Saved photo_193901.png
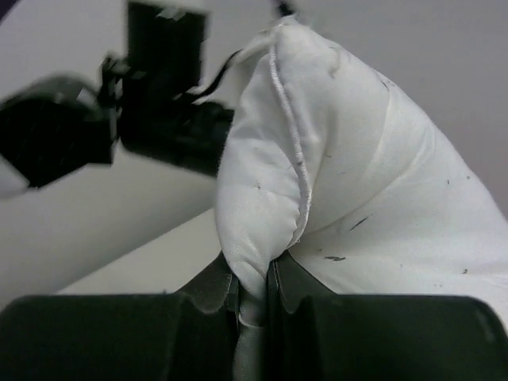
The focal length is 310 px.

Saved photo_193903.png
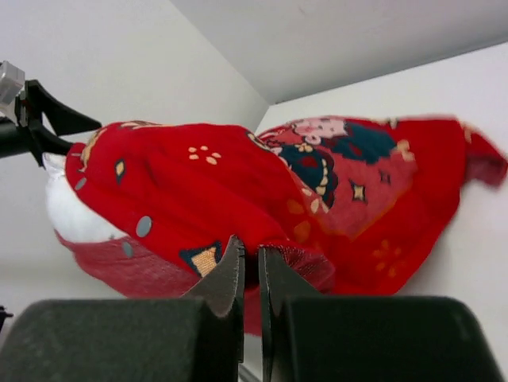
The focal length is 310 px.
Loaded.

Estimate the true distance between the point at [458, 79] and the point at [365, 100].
193 millimeters.
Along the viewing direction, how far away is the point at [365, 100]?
708 millimeters.
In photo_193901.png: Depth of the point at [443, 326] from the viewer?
32 millimeters.
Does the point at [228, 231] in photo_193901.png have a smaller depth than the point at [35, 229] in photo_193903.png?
Yes.
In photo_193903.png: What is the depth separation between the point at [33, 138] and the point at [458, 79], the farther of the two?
131 millimeters.
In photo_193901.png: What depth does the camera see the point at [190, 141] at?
212 millimeters.
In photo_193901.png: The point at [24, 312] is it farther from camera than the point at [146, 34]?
No.
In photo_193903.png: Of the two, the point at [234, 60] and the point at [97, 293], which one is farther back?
The point at [234, 60].
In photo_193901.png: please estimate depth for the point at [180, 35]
186 millimeters.
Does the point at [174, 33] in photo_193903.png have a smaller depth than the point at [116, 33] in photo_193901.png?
No.
